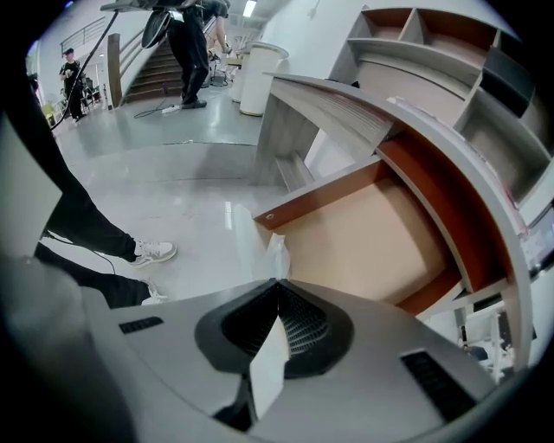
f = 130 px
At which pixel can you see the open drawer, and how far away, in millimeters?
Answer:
(322, 192), 176 mm
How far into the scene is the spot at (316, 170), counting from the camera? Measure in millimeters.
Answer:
865 mm
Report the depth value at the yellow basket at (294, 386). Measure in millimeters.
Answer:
can't see any yellow basket
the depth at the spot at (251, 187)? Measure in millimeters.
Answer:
948 mm
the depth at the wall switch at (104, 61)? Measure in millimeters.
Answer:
wall switch not found
